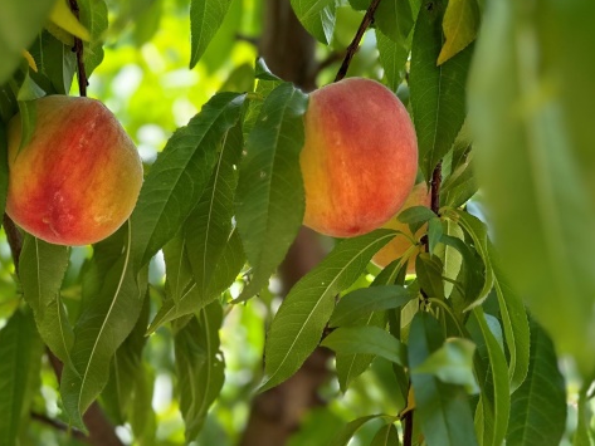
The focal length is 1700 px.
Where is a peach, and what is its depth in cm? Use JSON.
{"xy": [356, 157], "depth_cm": 80.5}
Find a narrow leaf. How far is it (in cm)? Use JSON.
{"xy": [271, 184], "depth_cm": 72.1}
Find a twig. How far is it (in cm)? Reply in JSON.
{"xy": [374, 5], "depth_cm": 84.7}
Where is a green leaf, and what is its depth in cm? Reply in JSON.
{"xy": [535, 186], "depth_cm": 46.8}
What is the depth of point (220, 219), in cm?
78.9
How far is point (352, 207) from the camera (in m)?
0.805
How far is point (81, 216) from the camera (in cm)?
81.9
